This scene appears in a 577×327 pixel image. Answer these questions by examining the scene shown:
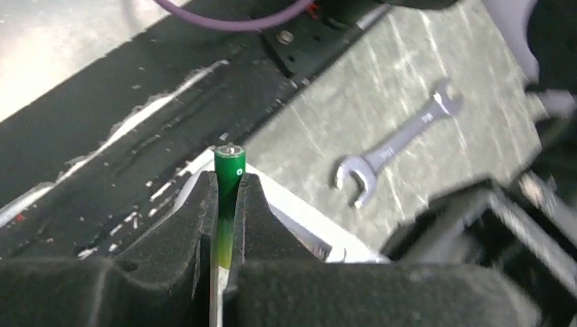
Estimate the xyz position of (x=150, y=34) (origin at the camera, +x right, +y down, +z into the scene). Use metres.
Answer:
(-0.109, -0.102, 0.341)

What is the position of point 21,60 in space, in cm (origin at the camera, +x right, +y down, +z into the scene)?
(-18.4, -7.0, 28.7)

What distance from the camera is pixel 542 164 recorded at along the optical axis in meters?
0.243

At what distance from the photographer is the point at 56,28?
0.301 meters

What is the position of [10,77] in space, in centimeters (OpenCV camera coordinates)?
(-18.8, -5.7, 28.2)

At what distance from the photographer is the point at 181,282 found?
0.204 ft

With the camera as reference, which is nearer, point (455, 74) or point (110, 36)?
point (110, 36)

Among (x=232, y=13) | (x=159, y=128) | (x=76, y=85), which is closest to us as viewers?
(x=76, y=85)

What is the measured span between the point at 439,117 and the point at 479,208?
352 mm

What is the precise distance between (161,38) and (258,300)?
13.62 inches

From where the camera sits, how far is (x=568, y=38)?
0.787ft

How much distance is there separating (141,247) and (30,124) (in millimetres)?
249

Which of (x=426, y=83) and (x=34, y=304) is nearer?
(x=34, y=304)

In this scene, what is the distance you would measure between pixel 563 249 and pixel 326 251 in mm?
98

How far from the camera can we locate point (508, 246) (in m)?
0.194

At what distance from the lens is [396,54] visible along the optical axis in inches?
19.88

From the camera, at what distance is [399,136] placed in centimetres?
48.4

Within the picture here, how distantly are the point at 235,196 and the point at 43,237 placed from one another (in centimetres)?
22.6

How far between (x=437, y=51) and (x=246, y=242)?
20.33 inches

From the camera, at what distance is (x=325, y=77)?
442 mm

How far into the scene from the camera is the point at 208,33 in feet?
1.211

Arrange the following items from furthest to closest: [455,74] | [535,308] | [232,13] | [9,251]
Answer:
[455,74] > [232,13] > [9,251] > [535,308]
